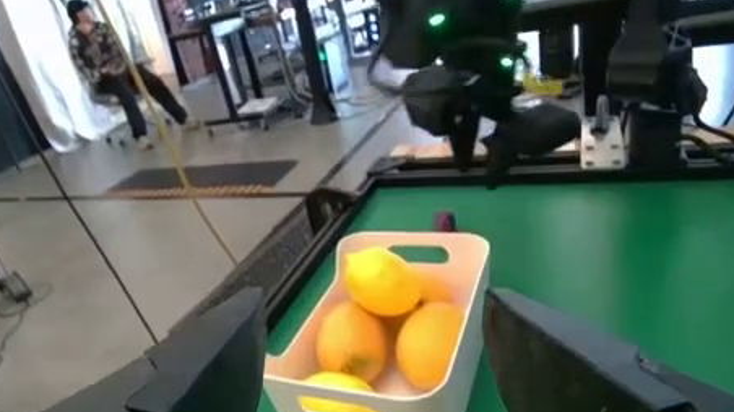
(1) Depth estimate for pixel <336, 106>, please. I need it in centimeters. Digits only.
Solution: 427.3
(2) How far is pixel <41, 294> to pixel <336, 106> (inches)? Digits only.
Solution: 100.9
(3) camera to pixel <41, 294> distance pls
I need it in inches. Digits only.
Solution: 99.1
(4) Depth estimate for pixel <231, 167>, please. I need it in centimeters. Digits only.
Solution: 355.4
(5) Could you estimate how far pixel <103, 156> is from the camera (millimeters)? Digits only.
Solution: 4551
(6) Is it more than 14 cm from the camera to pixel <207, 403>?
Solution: No.
